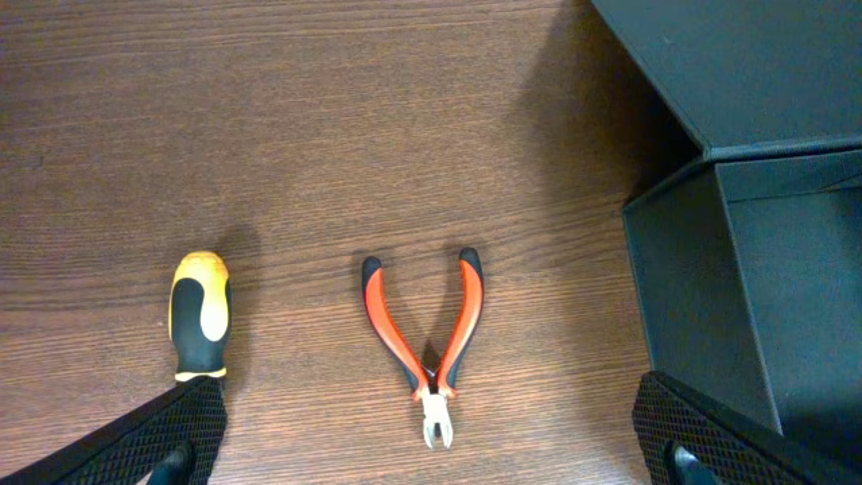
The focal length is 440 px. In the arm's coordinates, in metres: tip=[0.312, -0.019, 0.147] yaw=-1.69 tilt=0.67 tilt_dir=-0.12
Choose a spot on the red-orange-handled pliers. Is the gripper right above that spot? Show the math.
Red-orange-handled pliers: at (433, 384)
Where the gripper would land: (428, 361)
Gap right in the picture ≈ 0.002 m
Gap up in the picture ≈ -0.012 m
Picture right, in the arm's axes = (cos(yaw), sin(yaw)) = (cos(-1.69), sin(-1.69)) = (-0.119, -0.993)
Picture up, in the arm's axes = (-sin(yaw), cos(yaw)) = (0.993, -0.119)
Move = gap right × picture right + gap up × picture up = 0.002 × (-0.119, -0.993) + (-0.012) × (0.993, -0.119) = (-0.012, -0.001) m
New position = tip + move = (0.312, -0.019) + (-0.012, -0.001) = (0.300, -0.020) m
Length of the move = √((-0.012)² + (-0.001)²) = 0.012 m
Lined up (within 0.02 m)? 0.012 < 0.02, so yes
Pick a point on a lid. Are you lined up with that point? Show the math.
Lid: at (749, 65)
Where the gripper would land: (428, 361)
Gap right in the picture ≈ 0.169 m
Gap up in the picture ≈ 0.157 m
Picture right, in the arm's axes = (cos(yaw), sin(yaw)) = (cos(-1.69), sin(-1.69)) = (-0.119, -0.993)
Picture up, in the arm's axes = (-sin(yaw), cos(yaw)) = (0.993, -0.119)
Move = gap right × picture right + gap up × picture up = 0.169 × (-0.119, -0.993) + 0.157 × (0.993, -0.119) = (0.136, -0.187) m
New position = tip + move = (0.312, -0.019) + (0.136, -0.187) = (0.448, -0.206) m
Length of the move = √(0.136² + (-0.187)²) = 0.231 m
Lined up (within 0.02 m)? 0.231 ≥ 0.02, so no
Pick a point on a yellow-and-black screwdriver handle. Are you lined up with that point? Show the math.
Yellow-and-black screwdriver handle: at (198, 314)
Where the gripper would land: (428, 361)
Gap right in the picture ≈ -0.118 m
Gap up in the picture ≈ 0.023 m
Picture right, in the arm's axes = (cos(yaw), sin(yaw)) = (cos(-1.69), sin(-1.69)) = (-0.119, -0.993)
Picture up, in the arm's axes = (-sin(yaw), cos(yaw)) = (0.993, -0.119)
Move = gap right × picture right + gap up × picture up = -0.118 × (-0.119, -0.993) + 0.023 × (0.993, -0.119) = (0.037, 0.114) m
New position = tip + move = (0.312, -0.019) + (0.037, 0.114) = (0.349, 0.095) m
Length of the move = √(0.037² + 0.114²) = 0.120 m
Lined up (within 0.02 m)? 0.120 ≥ 0.02, so no
